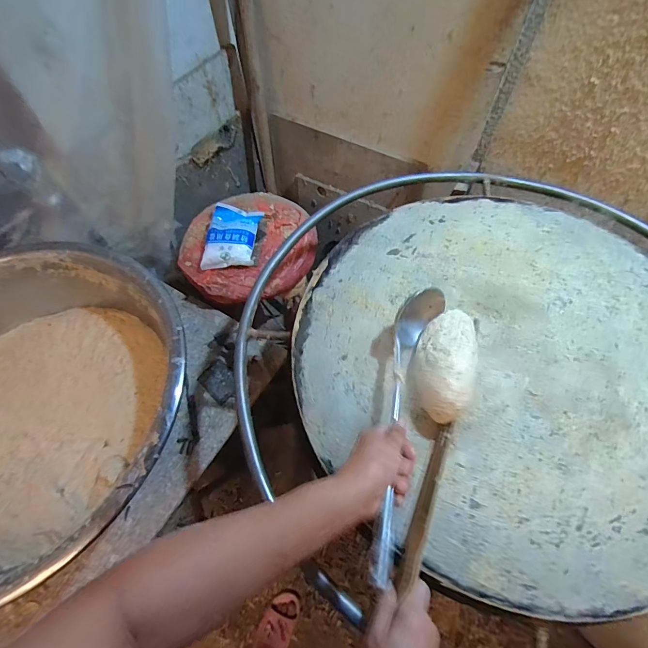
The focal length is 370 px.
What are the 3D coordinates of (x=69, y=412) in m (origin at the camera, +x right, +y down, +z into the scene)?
(-0.484, 0.169, 0.701)

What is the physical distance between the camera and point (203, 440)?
701mm

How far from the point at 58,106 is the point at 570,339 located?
98.2 centimetres

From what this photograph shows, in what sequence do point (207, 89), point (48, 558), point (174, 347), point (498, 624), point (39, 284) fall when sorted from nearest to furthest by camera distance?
point (48, 558) → point (174, 347) → point (39, 284) → point (498, 624) → point (207, 89)

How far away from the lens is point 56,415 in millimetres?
699

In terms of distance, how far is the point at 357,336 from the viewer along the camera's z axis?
567mm

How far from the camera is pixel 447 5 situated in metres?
0.696

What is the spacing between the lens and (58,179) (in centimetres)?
75.5

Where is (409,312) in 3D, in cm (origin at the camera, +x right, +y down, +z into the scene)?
(12.9, -1.7, 55.1)

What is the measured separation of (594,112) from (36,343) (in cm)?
120.1

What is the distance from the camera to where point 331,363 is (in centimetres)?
54.7

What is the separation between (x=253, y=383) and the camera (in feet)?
2.438

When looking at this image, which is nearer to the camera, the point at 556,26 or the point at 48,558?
the point at 48,558

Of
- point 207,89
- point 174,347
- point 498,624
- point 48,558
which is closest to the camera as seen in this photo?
point 48,558

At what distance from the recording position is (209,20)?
36.19 inches

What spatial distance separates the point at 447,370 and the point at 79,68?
855mm

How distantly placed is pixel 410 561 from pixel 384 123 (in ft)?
3.167

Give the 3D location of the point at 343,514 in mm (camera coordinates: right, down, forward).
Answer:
(18, 177, 342)

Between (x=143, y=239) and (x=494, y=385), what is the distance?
33.43 inches

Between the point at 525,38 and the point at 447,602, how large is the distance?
1.198m

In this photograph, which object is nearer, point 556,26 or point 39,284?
point 556,26

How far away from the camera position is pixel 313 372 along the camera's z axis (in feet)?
1.779

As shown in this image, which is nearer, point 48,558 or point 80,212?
point 48,558
